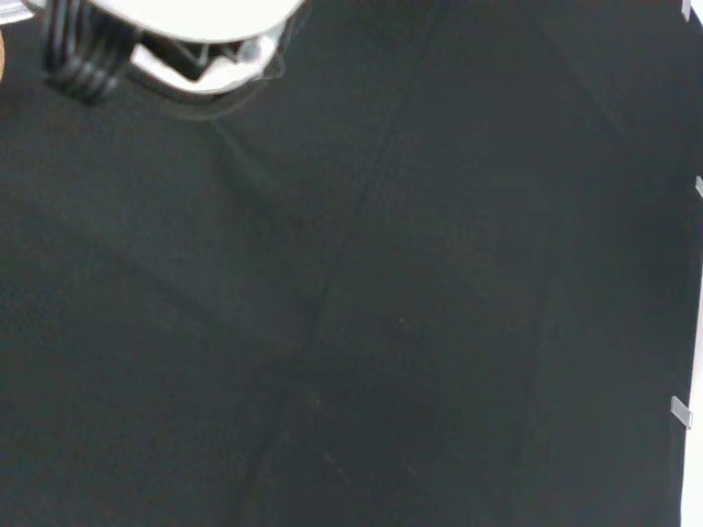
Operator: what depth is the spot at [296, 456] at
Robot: 380 mm.
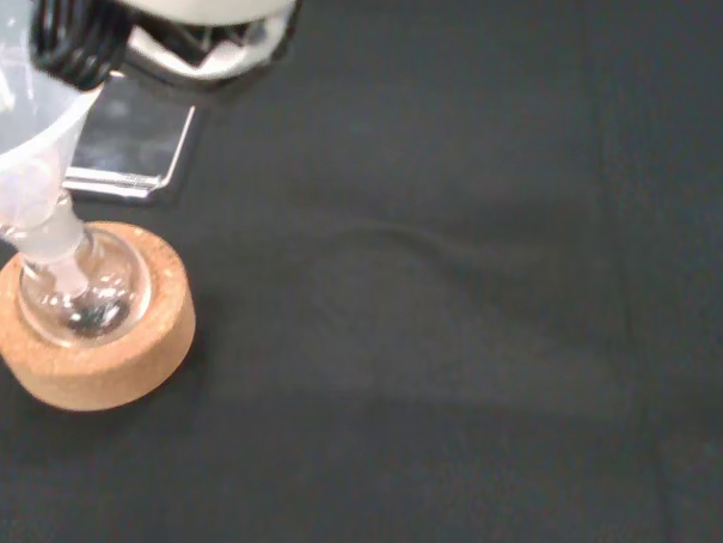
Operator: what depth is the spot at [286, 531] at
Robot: 281 mm.
